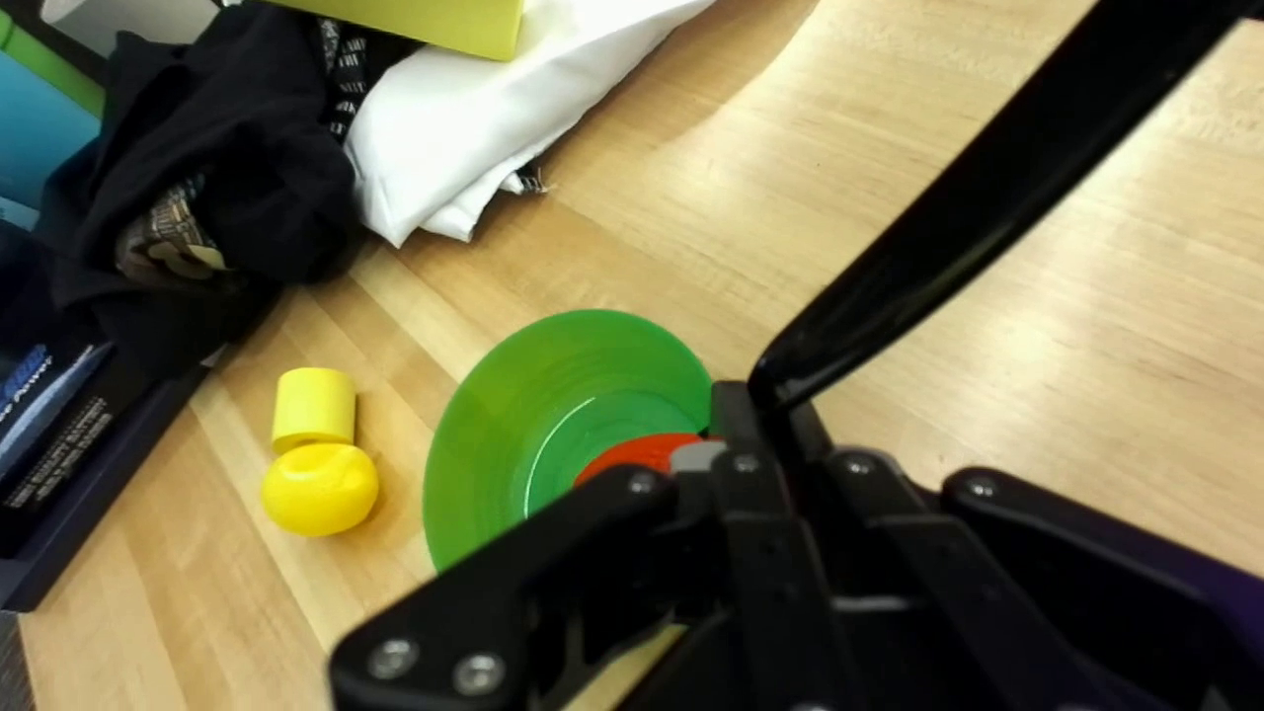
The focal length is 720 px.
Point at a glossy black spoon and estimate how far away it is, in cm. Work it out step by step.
Pixel: (973, 212)
Edges: (958, 155), (1030, 228)
Span in the image = √((1030 - 958)² + (228 - 155)²) = 103 px
Real span ≈ 1.4 cm
Distance = focal length × real span / span in the image = 720 × 1.4 / 103 = 9.8 cm
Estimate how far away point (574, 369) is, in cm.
29.8
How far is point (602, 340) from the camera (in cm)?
27.7
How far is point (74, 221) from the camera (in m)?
0.42
